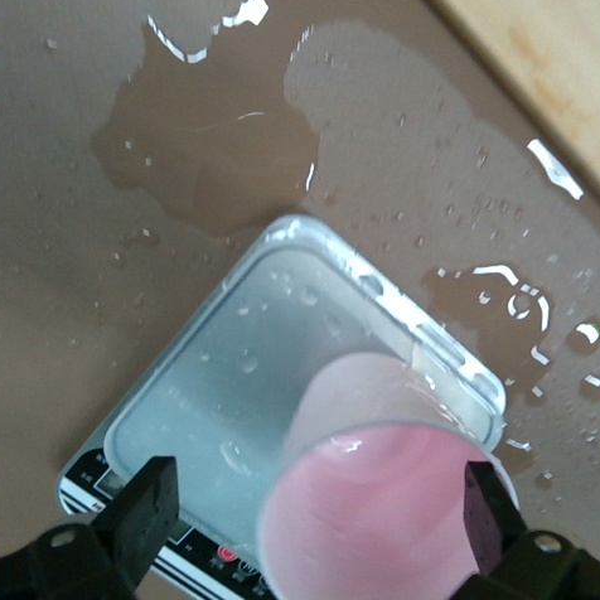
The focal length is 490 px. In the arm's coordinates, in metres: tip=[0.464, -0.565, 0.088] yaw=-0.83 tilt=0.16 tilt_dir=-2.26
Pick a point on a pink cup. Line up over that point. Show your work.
Pink cup: at (375, 501)
Going straight down, the gripper lands at: (329, 376)
Offset right in the image ≈ 0.019 m
Offset up in the image ≈ -0.023 m
Image right, in the arm's axes = (cos(yaw), sin(yaw)) = (cos(-0.83), sin(-0.83)) = (0.675, -0.738)
Image up, in the arm's axes = (-sin(yaw), cos(yaw)) = (0.738, 0.675)
Move = offset right × image right + offset up × image up = 0.019 × (0.675, -0.738) + (-0.023) × (0.738, 0.675) = (-0.004, -0.030) m
Target = tip + move = (0.464, -0.565) + (-0.004, -0.030) = (0.460, -0.595) m
Length of the move = √((-0.004)² + (-0.030)²) = 0.030 m
Lined up already (within 0.02 m)? 0.030 ≥ 0.02, so no
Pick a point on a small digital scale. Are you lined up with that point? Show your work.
Small digital scale: at (225, 387)
Going straight down, the gripper lands at: (329, 376)
Offset right in the image ≈ -0.045 m
Offset up in the image ≈ 0.011 m, after correcting for the viewing angle (in raw pixels, the point is below the landing spot)
Image right, in the arm's axes = (cos(yaw), sin(yaw)) = (cos(-0.83), sin(-0.83)) = (0.675, -0.738)
Image up, in the arm's axes = (-sin(yaw), cos(yaw)) = (0.738, 0.675)
Move = offset right × image right + offset up × image up = -0.045 × (0.675, -0.738) + 0.011 × (0.738, 0.675) = (-0.022, 0.041) m
Target = tip + move = (0.464, -0.565) + (-0.022, 0.041) = (0.442, -0.524) m
Length of the move = √((-0.022)² + 0.041²) = 0.047 m
Lined up (within 0.02 m)? 0.047 ≥ 0.02, so no
